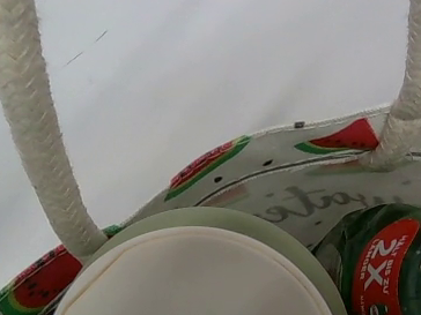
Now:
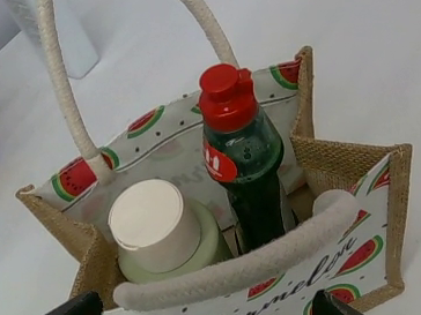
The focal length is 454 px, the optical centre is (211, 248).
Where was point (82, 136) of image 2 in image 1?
[76, 225]
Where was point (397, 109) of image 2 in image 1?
out of view
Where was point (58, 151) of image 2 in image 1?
out of view
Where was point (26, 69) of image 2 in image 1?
out of view
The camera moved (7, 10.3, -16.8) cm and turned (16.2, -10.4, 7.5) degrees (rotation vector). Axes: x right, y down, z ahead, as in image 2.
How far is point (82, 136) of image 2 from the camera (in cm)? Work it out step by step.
Match in image 1: (76, 225)
Lens distortion: small
Corrected for the turn = (76, 225) rotated by (-16.2, 10.4, -7.5) degrees = (166, 366)
Parallax in y = 366 - 136 = 230 px
Pixels from centre = 366 - 248 = 118 px
Depth = (focal length * move down - pixels from centre * move ahead) / parallax = (454 * 10.3 - 118 * (-16.8)) / 230 = (4676.2 - (-1982.4)) / 230 = 6658.6 / 230 = 29.0 cm
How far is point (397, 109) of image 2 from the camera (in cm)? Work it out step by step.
Match in image 1: out of view, so can't triangulate
Estimated depth: about 43.3 cm
